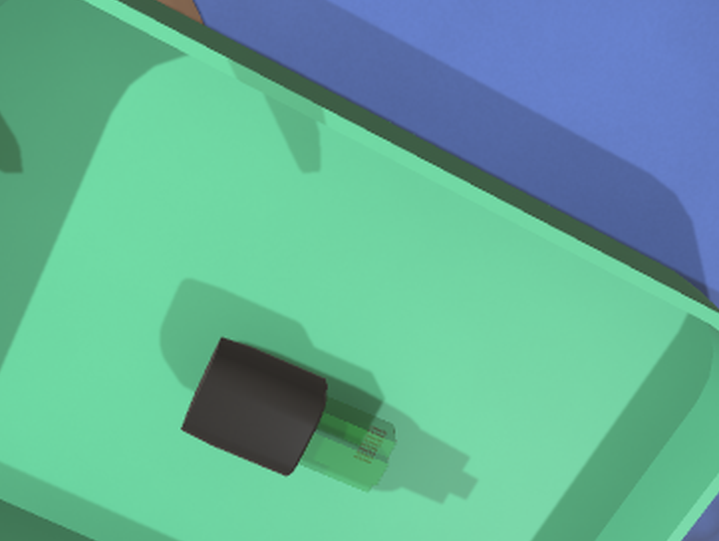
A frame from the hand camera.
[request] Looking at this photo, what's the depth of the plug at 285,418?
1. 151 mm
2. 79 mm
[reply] 1. 151 mm
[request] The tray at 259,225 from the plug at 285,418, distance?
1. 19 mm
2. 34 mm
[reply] 2. 34 mm
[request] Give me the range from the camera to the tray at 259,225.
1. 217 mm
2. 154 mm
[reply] 2. 154 mm
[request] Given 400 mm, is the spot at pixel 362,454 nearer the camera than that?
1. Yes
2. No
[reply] 1. Yes
